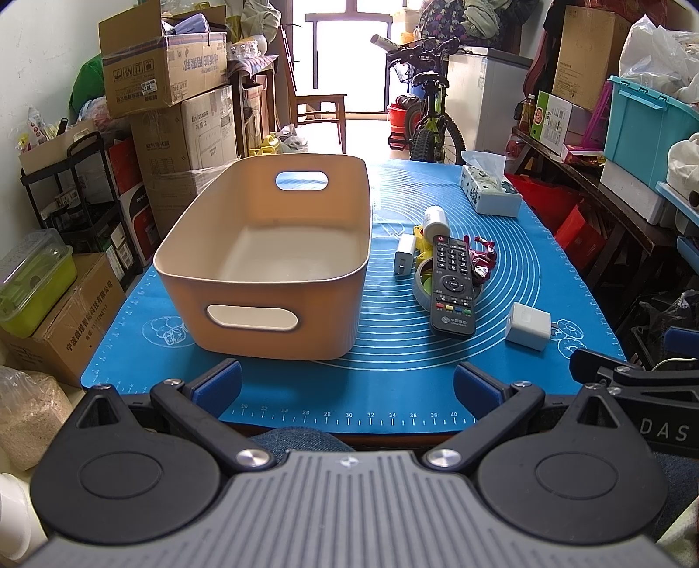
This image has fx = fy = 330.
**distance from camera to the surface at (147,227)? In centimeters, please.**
Approx. 115.4cm

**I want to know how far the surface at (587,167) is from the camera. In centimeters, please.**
Approx. 87.2cm

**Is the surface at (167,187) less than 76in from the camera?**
Yes

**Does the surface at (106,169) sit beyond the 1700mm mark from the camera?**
No

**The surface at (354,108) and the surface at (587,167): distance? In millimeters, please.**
Approx. 2760mm

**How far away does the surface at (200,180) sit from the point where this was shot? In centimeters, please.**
Approx. 105.8cm

